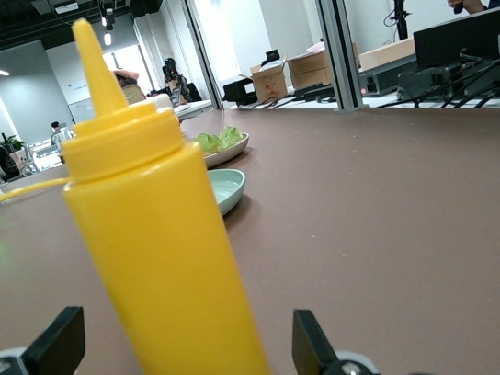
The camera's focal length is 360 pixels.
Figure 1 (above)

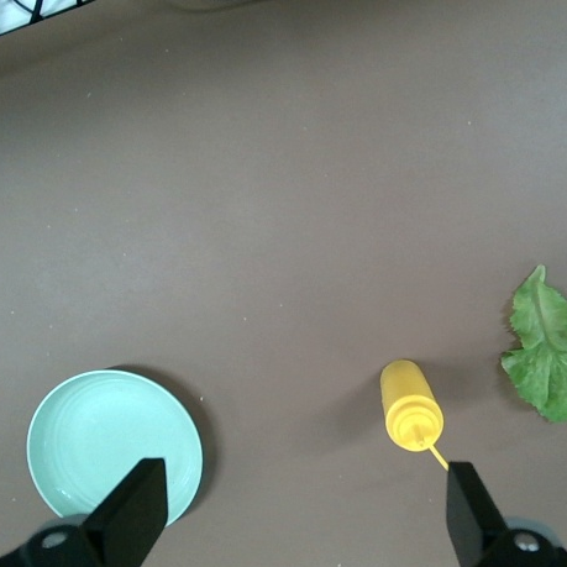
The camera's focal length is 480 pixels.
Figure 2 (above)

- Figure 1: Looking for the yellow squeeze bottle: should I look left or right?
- left
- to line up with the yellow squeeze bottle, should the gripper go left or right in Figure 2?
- right
